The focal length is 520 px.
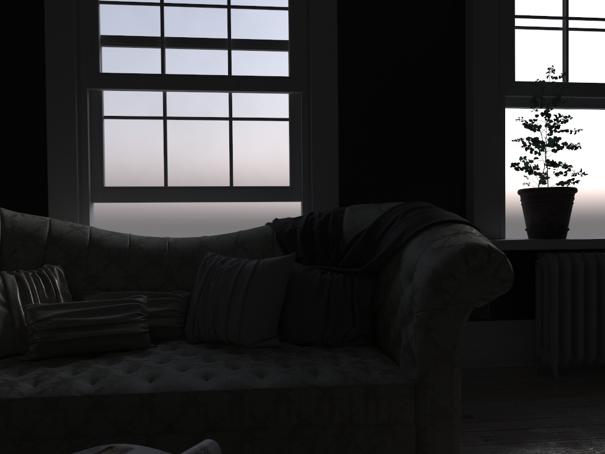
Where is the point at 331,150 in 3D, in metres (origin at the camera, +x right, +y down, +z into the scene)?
(0.19, -0.57, 3.46)

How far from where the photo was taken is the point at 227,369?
2.07 metres

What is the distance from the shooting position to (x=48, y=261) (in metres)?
2.73

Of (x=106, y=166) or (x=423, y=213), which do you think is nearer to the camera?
(x=423, y=213)

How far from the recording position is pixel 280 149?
353 centimetres

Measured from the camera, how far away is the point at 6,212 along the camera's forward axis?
2.75 metres

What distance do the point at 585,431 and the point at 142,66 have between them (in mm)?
3264

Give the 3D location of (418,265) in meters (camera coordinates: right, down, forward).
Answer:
(0.47, 0.11, 2.15)

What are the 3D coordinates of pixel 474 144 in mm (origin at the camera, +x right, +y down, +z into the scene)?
(1166, -631, 3560)

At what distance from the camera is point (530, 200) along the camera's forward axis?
11.5ft

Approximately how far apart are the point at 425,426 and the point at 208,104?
2441 mm

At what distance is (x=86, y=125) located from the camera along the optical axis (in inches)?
131

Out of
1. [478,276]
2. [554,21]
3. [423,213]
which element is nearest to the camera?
[478,276]

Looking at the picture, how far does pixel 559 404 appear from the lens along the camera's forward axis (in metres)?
2.94

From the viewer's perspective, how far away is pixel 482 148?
3566mm

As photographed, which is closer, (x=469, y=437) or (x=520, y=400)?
(x=469, y=437)

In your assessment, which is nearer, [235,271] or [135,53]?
[235,271]

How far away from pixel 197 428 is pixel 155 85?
2.29m

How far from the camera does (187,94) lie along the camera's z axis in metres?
3.46

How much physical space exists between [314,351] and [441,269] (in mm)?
711

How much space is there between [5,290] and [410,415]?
1862 millimetres

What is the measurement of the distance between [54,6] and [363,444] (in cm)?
311

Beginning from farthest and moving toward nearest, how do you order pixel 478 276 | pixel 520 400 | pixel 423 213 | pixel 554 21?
1. pixel 554 21
2. pixel 520 400
3. pixel 423 213
4. pixel 478 276
